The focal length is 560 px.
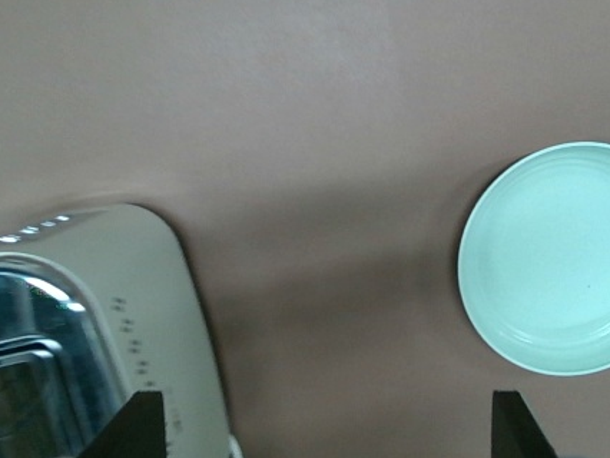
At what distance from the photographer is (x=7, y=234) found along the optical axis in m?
0.473

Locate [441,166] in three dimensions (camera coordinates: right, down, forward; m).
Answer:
(0.113, -0.051, 0.446)

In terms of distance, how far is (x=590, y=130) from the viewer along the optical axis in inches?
17.09

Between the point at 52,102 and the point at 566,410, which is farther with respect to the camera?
the point at 566,410

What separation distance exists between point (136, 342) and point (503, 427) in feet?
0.816

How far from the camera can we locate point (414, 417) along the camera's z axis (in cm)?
49.5

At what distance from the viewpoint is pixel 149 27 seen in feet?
1.420

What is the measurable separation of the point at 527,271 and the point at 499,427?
1.137 feet

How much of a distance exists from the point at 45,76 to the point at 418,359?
0.381 m

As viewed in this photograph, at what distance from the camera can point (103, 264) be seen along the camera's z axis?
334 millimetres

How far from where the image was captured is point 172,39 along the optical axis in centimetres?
43.4

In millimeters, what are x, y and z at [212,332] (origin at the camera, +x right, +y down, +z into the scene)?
(-76, 86, 485)

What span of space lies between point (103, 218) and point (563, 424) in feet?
1.398

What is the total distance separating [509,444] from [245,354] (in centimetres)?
37.5

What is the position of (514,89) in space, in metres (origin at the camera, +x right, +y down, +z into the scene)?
(0.171, -0.114, 0.430)

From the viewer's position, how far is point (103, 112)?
1.471ft

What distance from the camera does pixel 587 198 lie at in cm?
44.0

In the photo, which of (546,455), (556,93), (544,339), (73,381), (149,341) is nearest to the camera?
(546,455)

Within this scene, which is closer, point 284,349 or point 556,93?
point 556,93

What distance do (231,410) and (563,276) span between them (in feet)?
1.012

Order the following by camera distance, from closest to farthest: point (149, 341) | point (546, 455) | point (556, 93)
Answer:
1. point (546, 455)
2. point (149, 341)
3. point (556, 93)

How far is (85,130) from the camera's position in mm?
452
